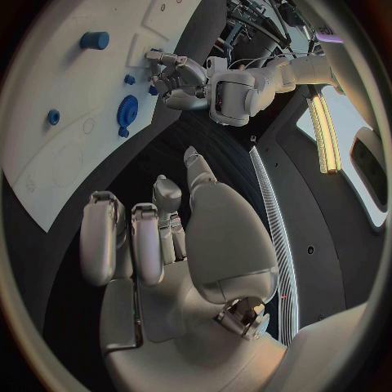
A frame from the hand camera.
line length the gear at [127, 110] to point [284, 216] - 70 inches
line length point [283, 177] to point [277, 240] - 33 inches
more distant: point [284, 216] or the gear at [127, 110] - point [284, 216]
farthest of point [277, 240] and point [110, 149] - point [277, 240]
